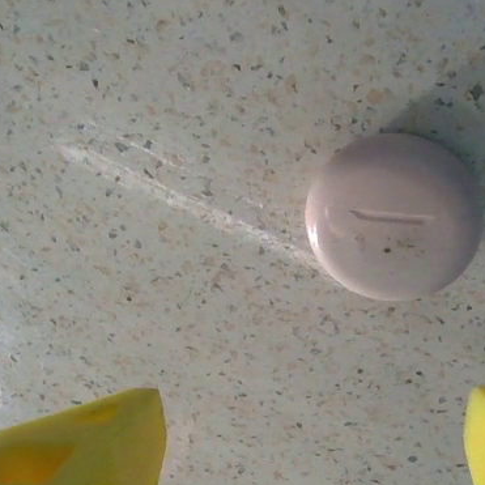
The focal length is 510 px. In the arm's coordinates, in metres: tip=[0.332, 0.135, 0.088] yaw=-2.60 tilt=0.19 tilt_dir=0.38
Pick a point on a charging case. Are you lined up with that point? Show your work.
Charging case: pixel (395, 216)
Going straight down, the gripper lands at: (349, 262)
Gap right in the image ≈ 0.012 m
Gap up in the image ≈ 0.015 m
Image right, in the arm's axes = (cos(yaw), sin(yaw)) = (cos(-2.60), sin(-2.60)) = (-0.857, -0.516)
Image up, in the arm's axes = (-sin(yaw), cos(yaw)) = (0.516, -0.857)
Move = gap right * image right + gap up * image up = 0.012 * (-0.857, -0.516) + 0.015 * (0.516, -0.857) = (-0.003, -0.019) m
New position = tip + move = (0.332, 0.135) + (-0.003, -0.019) = (0.329, 0.116) m
Distance to move = sqrt((-0.003)^2 + (-0.019)^2) = 0.019 m
Lined up (within 0.02 m)? 0.019 < 0.02, so yes
